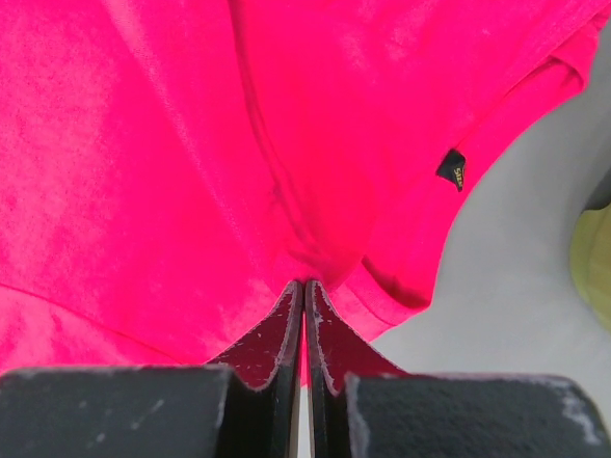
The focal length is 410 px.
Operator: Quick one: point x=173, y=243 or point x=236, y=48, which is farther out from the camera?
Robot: point x=173, y=243
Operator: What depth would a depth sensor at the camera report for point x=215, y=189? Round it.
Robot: about 9 inches
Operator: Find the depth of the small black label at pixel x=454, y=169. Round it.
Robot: about 9 inches
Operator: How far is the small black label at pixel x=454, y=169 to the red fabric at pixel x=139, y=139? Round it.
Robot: about 7 inches
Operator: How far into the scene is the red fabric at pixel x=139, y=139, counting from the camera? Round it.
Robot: about 9 inches
